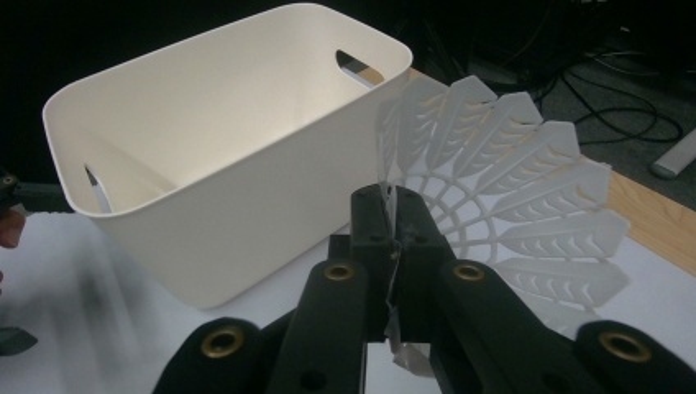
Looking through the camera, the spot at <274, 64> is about 0.40m away.
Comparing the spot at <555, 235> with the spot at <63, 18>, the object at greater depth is the spot at <63, 18>.
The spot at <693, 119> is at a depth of 1.31m.
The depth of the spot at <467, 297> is 0.06m.
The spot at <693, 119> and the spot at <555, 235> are 1.71m apart.
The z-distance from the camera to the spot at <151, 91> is 0.33m.
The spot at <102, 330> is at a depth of 0.31m.
